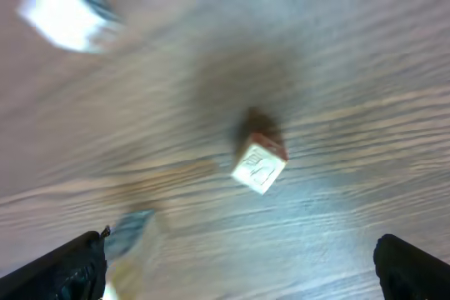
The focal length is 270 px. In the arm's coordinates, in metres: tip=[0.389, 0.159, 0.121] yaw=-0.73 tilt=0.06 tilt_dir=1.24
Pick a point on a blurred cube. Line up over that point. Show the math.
Blurred cube: at (260, 167)
Spot straight below the gripper: (250, 145)
Gap right in the picture ≈ 0.008 m
Gap up in the picture ≈ -0.016 m
Picture right, in the arm's axes = (cos(yaw), sin(yaw)) = (cos(-0.73), sin(-0.73)) = (0.745, -0.667)
Picture up, in the arm's axes = (-sin(yaw), cos(yaw)) = (0.667, 0.745)
Move = gap right × picture right + gap up × picture up = 0.008 × (0.745, -0.667) + (-0.016) × (0.667, 0.745) = (-0.005, -0.017) m
Target = tip + move = (0.389, 0.159) + (-0.005, -0.017) = (0.384, 0.142) m
Distance to move = √((-0.005)² + (-0.017)²) = 0.018 m
Lined up before moving (within 0.02 m)? 0.018 < 0.02, so yes
